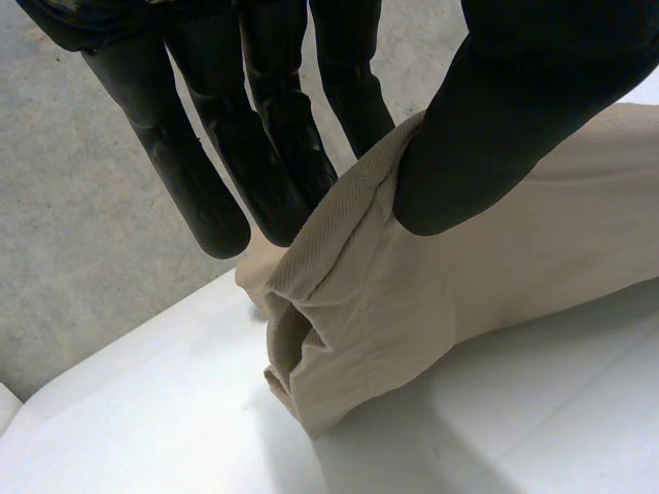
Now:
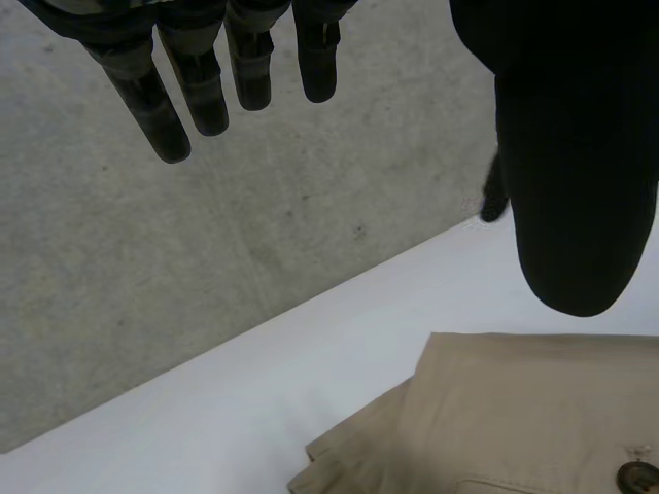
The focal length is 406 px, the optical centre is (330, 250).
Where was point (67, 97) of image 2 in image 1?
out of view
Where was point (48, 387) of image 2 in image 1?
[143, 281]
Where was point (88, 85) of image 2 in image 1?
out of view
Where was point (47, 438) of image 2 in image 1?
[152, 323]
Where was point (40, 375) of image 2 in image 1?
[134, 270]
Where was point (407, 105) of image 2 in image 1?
out of view
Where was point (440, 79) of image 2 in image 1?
out of view
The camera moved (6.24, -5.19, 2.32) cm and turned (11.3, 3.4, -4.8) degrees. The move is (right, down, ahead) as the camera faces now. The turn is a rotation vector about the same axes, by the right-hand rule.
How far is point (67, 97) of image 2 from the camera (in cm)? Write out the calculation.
Same point in image 1: out of view, so can't triangulate
Depth by eye ~ 56.2 cm
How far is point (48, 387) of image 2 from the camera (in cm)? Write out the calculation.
Same point in image 1: (143, 281)
Lens distortion: small
Without the rotation = (143, 281) rotated by (-11.3, -3.4, 4.8) degrees = (101, 348)
Parallax in x = 101 - 48 = 53 px
Pixels from centre = 101 - 330 = -229 px
Depth = (focal length * move right - pixels from centre * move ahead) / parallax = (406 * 6.24 - (-229) * 2.32) / 53 = (2533.44 - (-531.28)) / 53 = 3064.72 / 53 = 57.8 cm
